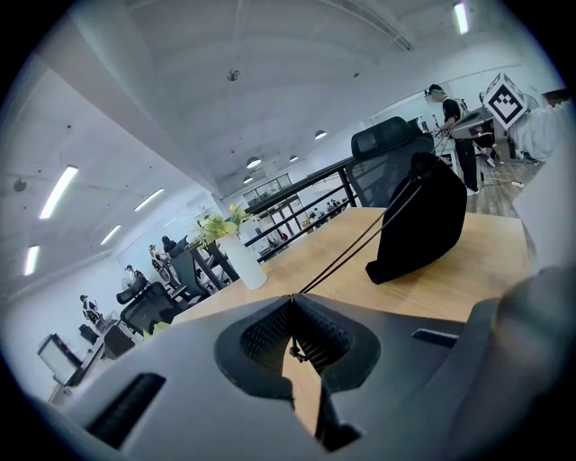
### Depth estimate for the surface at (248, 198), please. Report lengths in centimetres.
642.3 centimetres.

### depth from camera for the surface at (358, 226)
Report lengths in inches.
21.5 inches.

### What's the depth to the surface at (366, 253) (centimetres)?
38.3 centimetres.

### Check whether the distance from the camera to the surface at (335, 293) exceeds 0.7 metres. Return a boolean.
False

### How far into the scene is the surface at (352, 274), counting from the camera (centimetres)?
34.4 centimetres.

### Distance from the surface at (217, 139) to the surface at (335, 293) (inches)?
169.7 inches.

